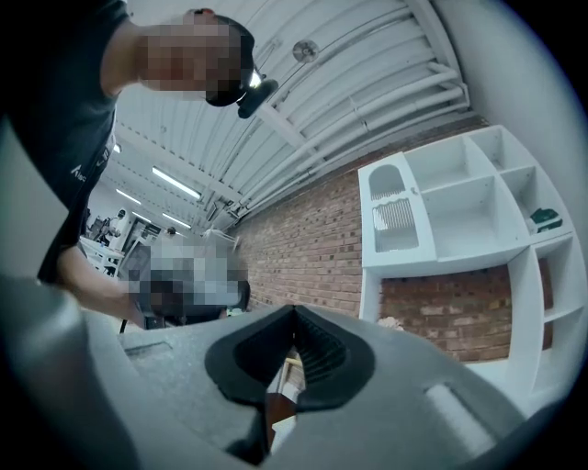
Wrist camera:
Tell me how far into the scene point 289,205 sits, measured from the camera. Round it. around 203cm
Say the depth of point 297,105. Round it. around 128cm
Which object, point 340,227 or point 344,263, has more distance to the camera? point 340,227
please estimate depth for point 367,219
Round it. around 67cm
